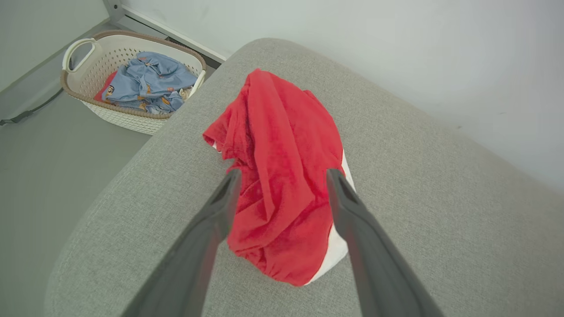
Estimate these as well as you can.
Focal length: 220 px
[request] I need the actual distance from the white perforated basket at (130, 121) to the garment at (282, 175), not the on-screen one.
[reply] About 47.7 centimetres.
[request] i need the depth for pixel (158, 66)
[reply] Looks like 56.6 centimetres.
[request] Distance between pixel (461, 23) and pixel (360, 157) please
[reply] About 33.4 centimetres apart.
[request] Would you say the white perforated basket at (130, 121) or the garment at (282, 175) is farther from the camera?
[reply] The white perforated basket sits farther back.
[request] From the camera, how far is pixel (90, 41)?
[reply] 51.4 centimetres.
[request] How distant is pixel (495, 228) from pixel (158, 66)?
[reply] Roughly 75.6 centimetres.
[request] how far away is pixel (461, 23) from the camera in this shot
[reply] The depth is 36.4 centimetres.
[request] Camera distance of pixel (495, 228)?
[reply] About 27.4 centimetres from the camera.
